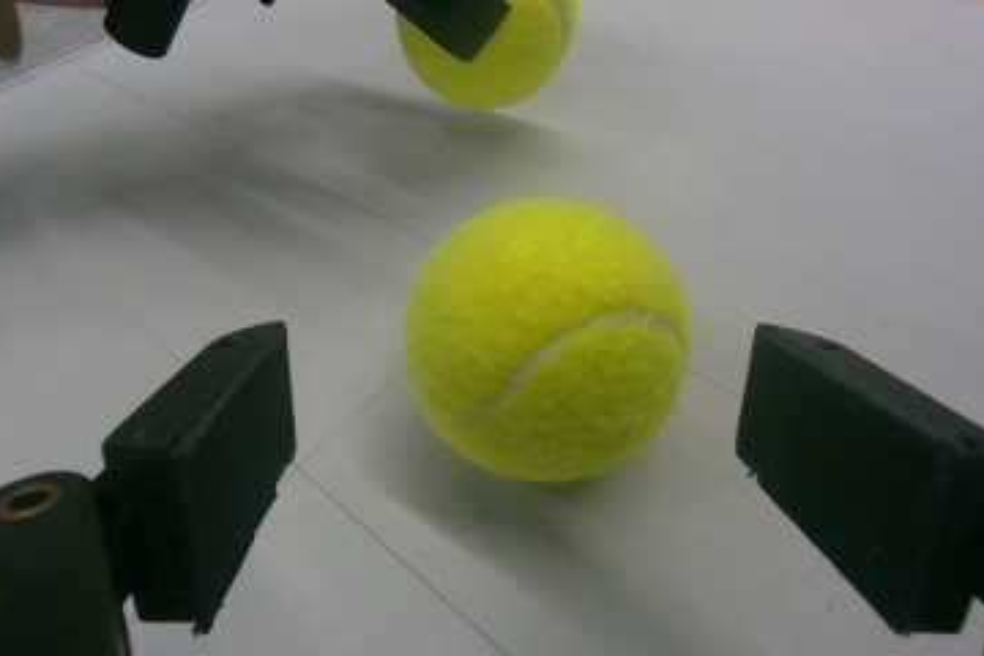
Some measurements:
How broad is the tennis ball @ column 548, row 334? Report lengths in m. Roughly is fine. 0.06 m.
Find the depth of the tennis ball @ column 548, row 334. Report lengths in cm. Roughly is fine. 11 cm.
